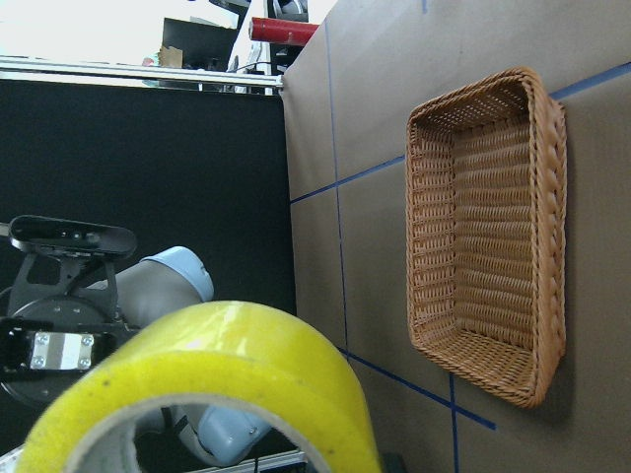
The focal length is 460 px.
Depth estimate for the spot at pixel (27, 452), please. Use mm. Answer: 112
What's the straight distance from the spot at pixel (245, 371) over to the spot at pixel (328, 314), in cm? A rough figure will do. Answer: 108
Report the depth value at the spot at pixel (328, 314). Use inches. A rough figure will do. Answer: 46
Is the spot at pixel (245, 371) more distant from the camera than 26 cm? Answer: no
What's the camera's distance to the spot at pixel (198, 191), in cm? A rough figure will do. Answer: 138
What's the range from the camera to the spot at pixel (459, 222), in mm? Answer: 636
